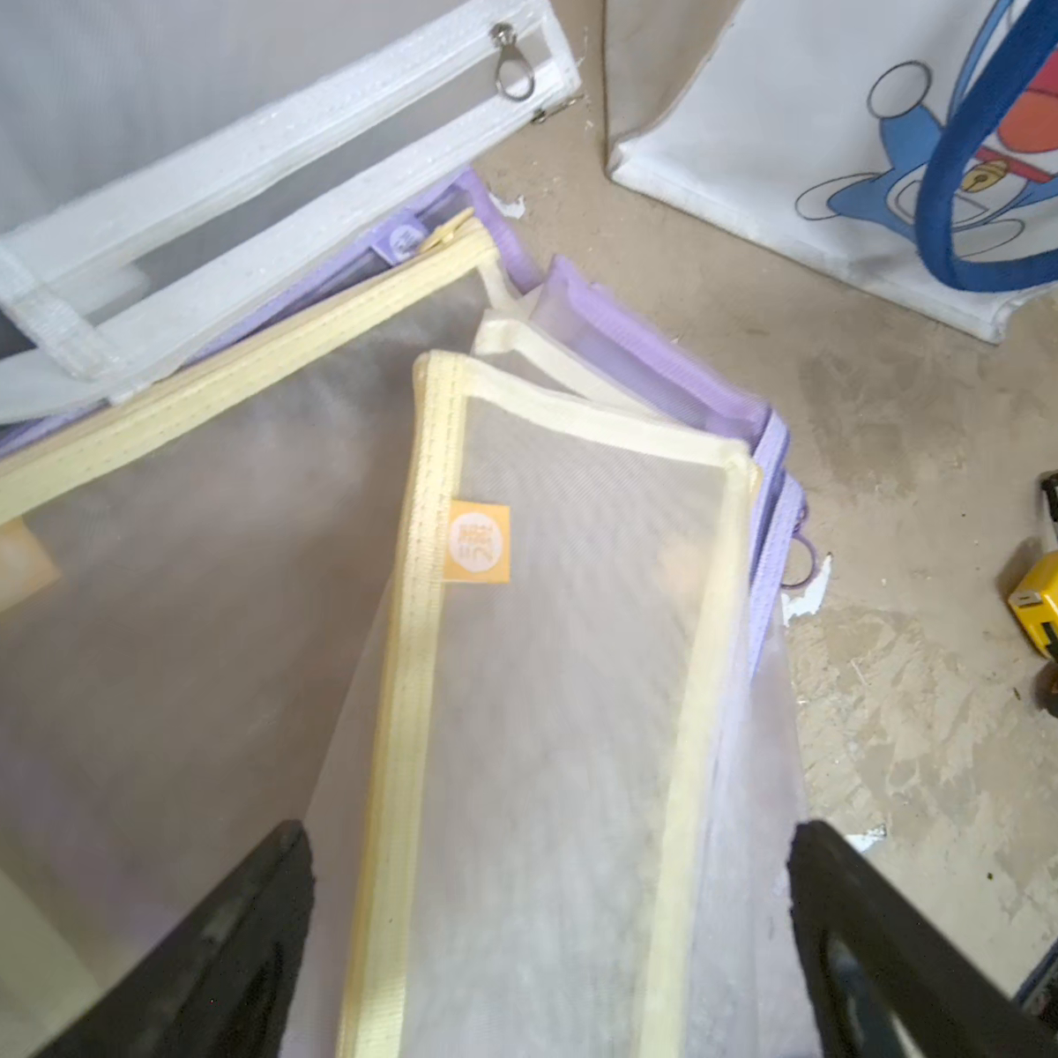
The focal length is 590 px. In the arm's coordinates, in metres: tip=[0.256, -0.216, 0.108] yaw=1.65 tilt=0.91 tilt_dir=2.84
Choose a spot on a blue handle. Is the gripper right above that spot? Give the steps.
Blue handle: pixel (1025, 41)
Going straight down, the gripper lands at: (440, 820)
Error right in the picture ≈ 0.154 m
Error up in the picture ≈ 0.223 m
Picture right, in the arm's axes = (cos(yaw), sin(yaw)) = (cos(1.65), sin(1.65)) = (-0.079, 0.997)
Picture up, in the arm's axes = (-sin(yaw), cos(yaw)) = (-0.997, -0.079)
Move = error right * picture right + error up * picture up = 0.154 * (-0.079, 0.997) + 0.223 * (-0.997, -0.079) = (-0.234, 0.136) m
New position = tip + move = (0.256, -0.216) + (-0.234, 0.136) = (0.022, -0.080) m
Length of the move = sqrt((-0.234)^2 + 0.136^2) = 0.271 m
Lined up (within 0.02 m)? 0.271 >= 0.02, so no
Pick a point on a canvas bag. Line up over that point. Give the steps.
Canvas bag: pixel (796, 115)
Going straight down, the gripper lands at: (440, 820)
Error right in the picture ≈ 0.133 m
Error up in the picture ≈ 0.263 m
Picture right, in the arm's axes = (cos(yaw), sin(yaw)) = (cos(1.65), sin(1.65)) = (-0.079, 0.997)
Picture up, in the arm's axes = (-sin(yaw), cos(yaw)) = (-0.997, -0.079)
Move = error right * picture right + error up * picture up = 0.133 * (-0.079, 0.997) + 0.263 * (-0.997, -0.079) = (-0.273, 0.112) m
New position = tip + move = (0.256, -0.216) + (-0.273, 0.112) = (-0.017, -0.104) m
Length of the move = sqrt((-0.273)^2 + 0.112^2) = 0.295 m
Lined up before the move (within 0.02 m)? 0.295 >= 0.02, so no
